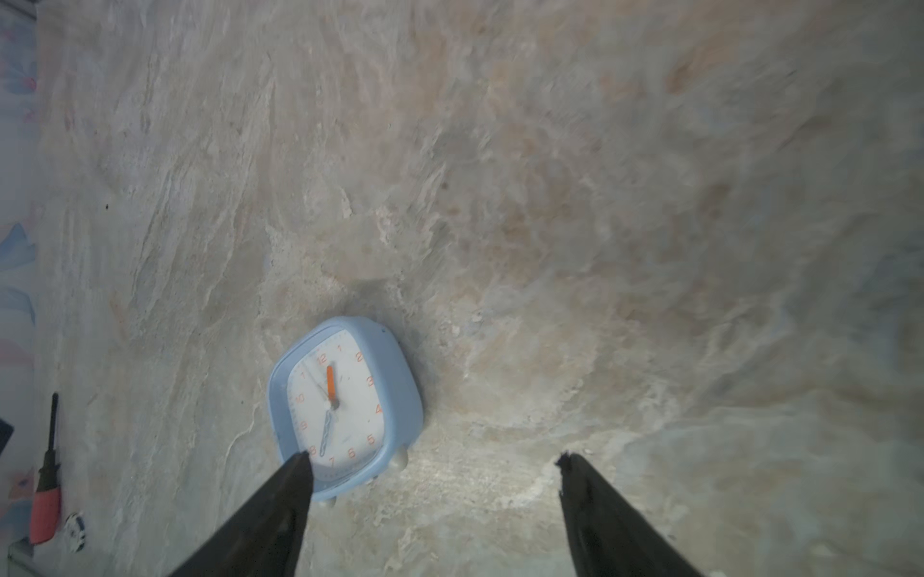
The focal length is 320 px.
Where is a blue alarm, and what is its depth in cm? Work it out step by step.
Position in the image: (341, 391)
Endpoints: (307, 335), (376, 475)
Span in pixels = √((376 - 307)² + (475 - 335)²) = 156 px
True span ≈ 9.3 cm
Depth = focal length · true span / span in pixels = 320 · 9.3 / 156 = 19.1 cm
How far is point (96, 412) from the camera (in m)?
0.369
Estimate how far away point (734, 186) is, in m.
0.162
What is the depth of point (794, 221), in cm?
15.4
